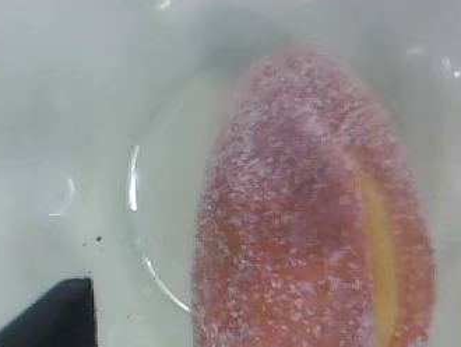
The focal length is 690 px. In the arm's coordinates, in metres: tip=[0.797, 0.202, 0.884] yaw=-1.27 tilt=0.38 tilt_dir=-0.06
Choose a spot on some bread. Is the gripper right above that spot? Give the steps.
Bread: pixel (308, 251)
Spot straight below the gripper: (259, 276)
Offset right in the image ≈ 0.011 m
Offset up in the image ≈ 0.006 m
Image right, in the arm's axes = (cos(yaw), sin(yaw)) = (cos(-1.27), sin(-1.27)) = (0.296, -0.955)
Image up, in the arm's axes = (-sin(yaw), cos(yaw)) = (0.955, 0.296)
Move = offset right × image right + offset up × image up = 0.011 × (0.296, -0.955) + 0.006 × (0.955, 0.296) = (0.009, -0.009) m
New position = tip + move = (0.797, 0.202) + (0.009, -0.009) = (0.806, 0.193) m
Distance to move = √(0.009² + (-0.009)²) = 0.013 m
Lined up (within 0.02 m)? 0.013 < 0.02, so yes
